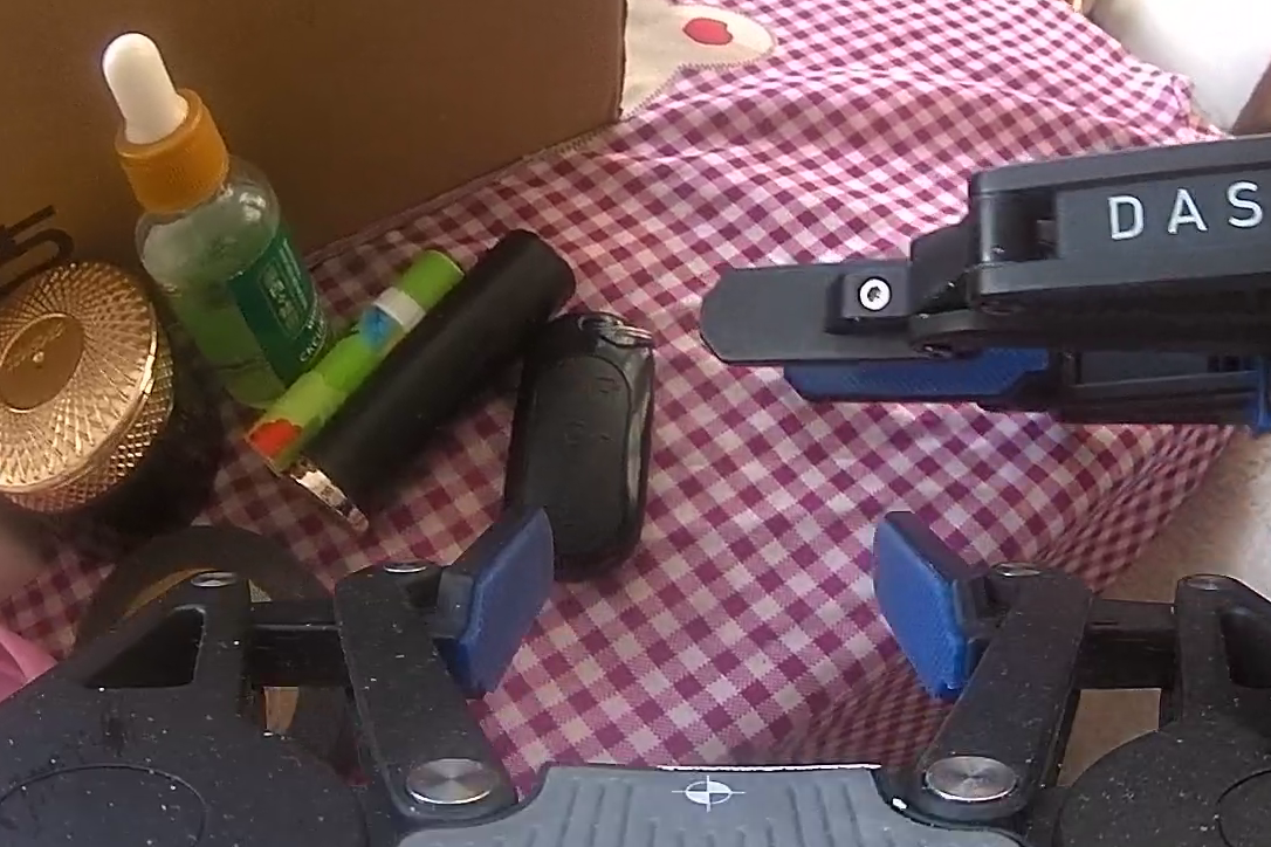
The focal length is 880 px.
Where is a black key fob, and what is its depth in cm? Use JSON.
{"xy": [588, 446], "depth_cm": 16.9}
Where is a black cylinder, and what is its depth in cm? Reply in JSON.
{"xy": [447, 364], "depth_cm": 17.4}
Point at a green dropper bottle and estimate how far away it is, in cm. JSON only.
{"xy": [225, 241], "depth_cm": 14.6}
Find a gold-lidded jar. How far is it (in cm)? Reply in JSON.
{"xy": [61, 399], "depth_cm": 13.3}
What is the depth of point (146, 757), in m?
0.055
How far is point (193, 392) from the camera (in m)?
0.165
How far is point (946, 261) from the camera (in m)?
0.119
